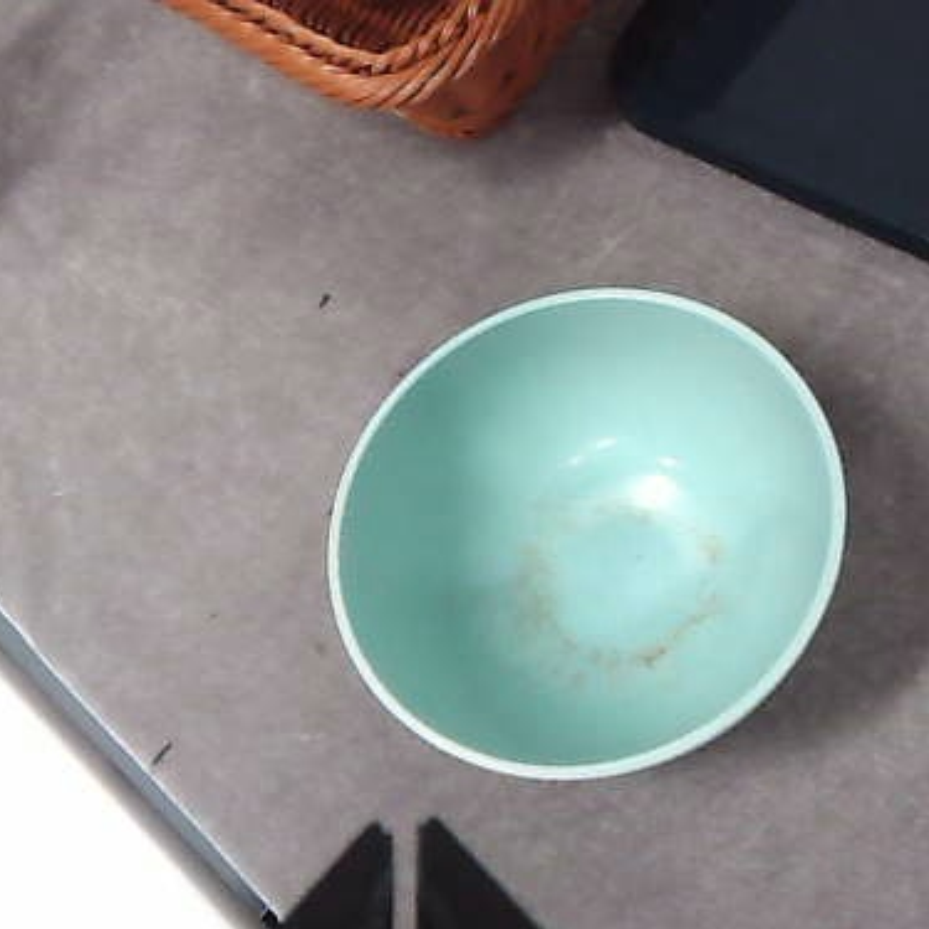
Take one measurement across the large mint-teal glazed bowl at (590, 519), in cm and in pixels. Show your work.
True span ≈ 12.2 cm
Edge pixels: (330, 535), (843, 535)
Apparent span = 843 − 330 = 513 px
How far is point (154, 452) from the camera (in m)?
0.383
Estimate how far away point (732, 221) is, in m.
0.327
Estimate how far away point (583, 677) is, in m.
0.300
